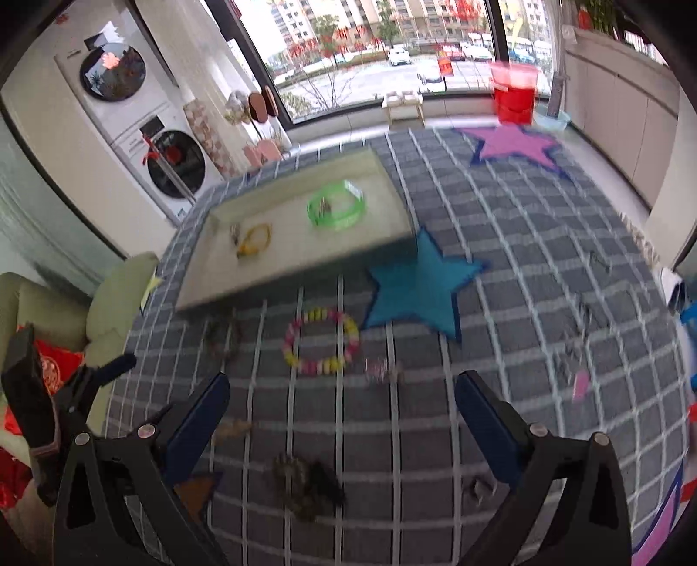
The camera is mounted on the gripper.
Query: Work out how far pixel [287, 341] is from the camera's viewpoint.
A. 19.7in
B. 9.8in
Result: B.
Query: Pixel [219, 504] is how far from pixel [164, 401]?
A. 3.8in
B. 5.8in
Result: B.
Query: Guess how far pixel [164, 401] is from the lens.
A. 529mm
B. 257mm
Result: B.
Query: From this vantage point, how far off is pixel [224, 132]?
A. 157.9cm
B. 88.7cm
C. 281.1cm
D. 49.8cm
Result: A.
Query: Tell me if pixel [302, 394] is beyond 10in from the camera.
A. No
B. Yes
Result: A.
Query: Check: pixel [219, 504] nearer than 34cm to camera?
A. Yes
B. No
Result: A.
